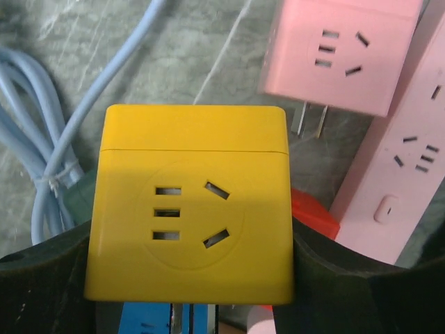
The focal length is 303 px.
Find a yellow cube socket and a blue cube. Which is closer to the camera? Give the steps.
Yellow cube socket: at (189, 201), depth ≈ 8.9 cm
Blue cube: at (143, 320), depth ≈ 17.5 cm
Compare the depths: 8.9 < 17.5
Answer: yellow cube socket
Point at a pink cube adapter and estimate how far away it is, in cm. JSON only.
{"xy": [338, 52], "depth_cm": 13.6}
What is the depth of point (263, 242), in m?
0.09
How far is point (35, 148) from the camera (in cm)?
19.4
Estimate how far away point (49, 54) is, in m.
0.20
